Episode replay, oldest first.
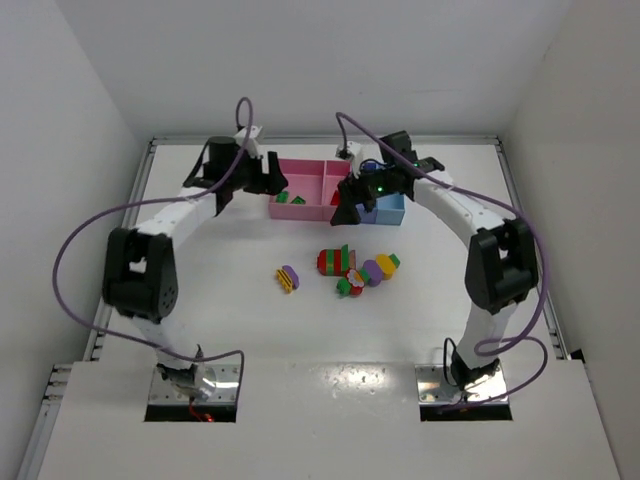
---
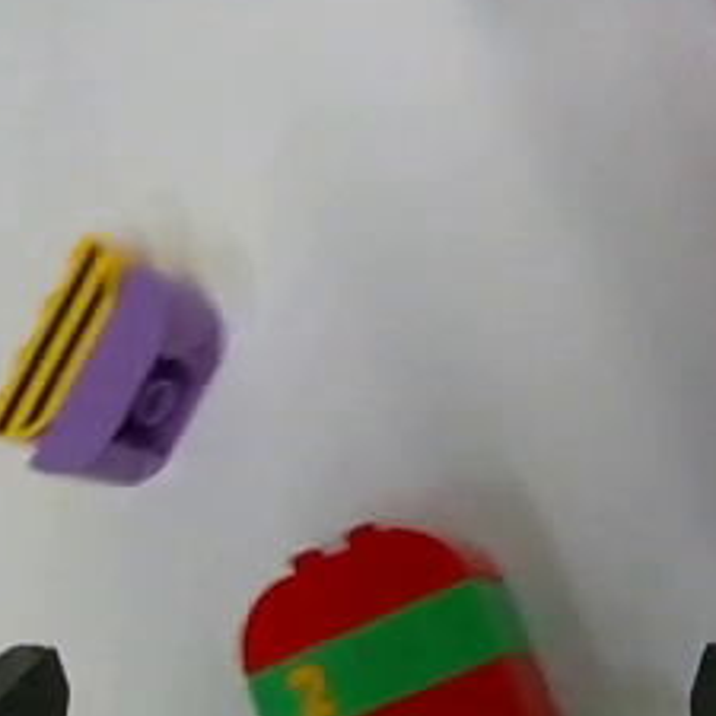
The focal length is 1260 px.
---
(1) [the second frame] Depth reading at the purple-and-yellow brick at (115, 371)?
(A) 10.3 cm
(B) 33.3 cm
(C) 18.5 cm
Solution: (B)
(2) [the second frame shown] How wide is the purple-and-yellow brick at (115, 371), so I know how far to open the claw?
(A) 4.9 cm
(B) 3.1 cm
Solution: (A)
